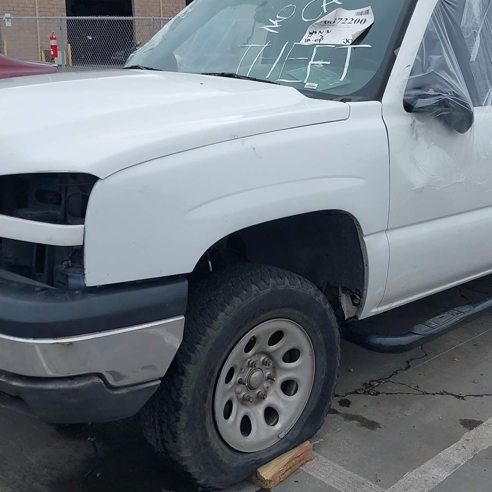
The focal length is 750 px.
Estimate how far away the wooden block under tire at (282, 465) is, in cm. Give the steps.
Opposite edges: (252, 482), (312, 448)
Real size ≈ 28.8 cm
Size in the image = √((312 - 252)² + (482 - 448)²) = 69 px
Depth = focal length · real size / size in the image = 750 · 28.8 / 69 = 313.0 cm
